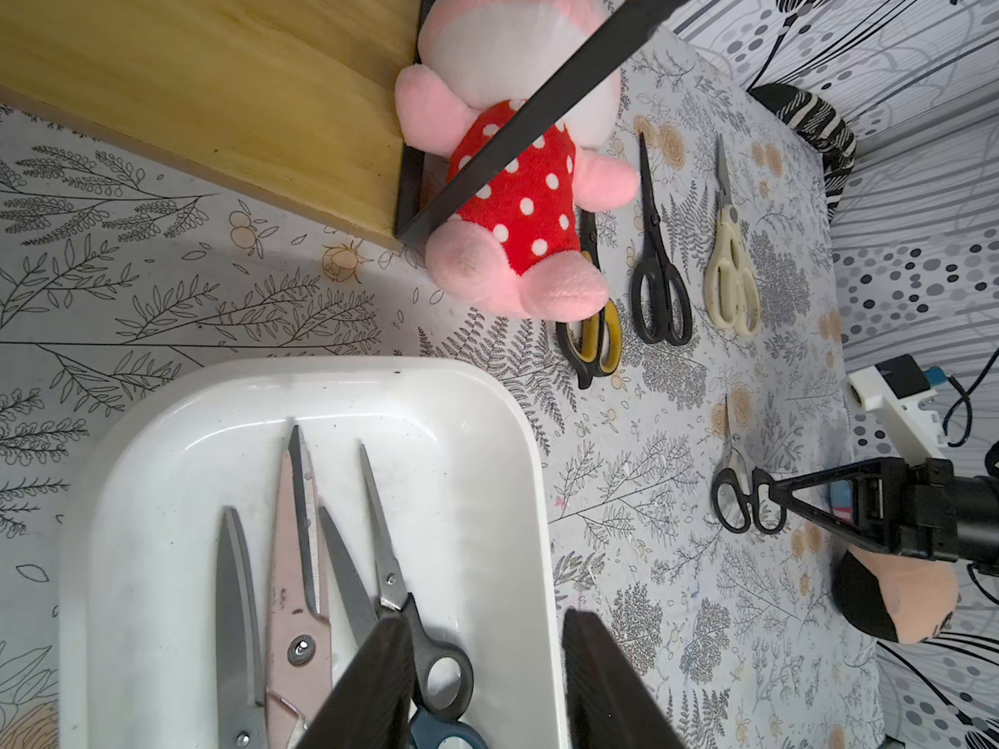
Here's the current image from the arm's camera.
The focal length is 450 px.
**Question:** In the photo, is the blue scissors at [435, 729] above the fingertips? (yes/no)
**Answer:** No.

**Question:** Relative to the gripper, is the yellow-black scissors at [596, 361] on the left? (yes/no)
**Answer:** no

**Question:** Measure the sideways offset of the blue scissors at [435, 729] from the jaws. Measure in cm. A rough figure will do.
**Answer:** Something like 2cm left.

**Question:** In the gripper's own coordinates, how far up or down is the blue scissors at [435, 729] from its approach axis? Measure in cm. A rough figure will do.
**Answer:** Go 15cm down.

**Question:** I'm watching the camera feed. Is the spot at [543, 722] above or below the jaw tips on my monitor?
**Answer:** The spot at [543, 722] appears below the jaw tips in the image.

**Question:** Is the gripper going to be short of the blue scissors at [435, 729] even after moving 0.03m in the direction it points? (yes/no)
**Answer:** yes

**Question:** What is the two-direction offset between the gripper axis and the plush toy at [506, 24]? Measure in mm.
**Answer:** It's 12mm right and 131mm up.

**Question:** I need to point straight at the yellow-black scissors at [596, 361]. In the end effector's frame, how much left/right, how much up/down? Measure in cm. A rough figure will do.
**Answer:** Move the gripper 8cm right and 5cm down.

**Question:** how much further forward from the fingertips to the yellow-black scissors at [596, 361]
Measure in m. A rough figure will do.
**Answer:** Approx. 0.23m.

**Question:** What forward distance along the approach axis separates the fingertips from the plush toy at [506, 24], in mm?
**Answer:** Roughly 204mm ahead of the tips.

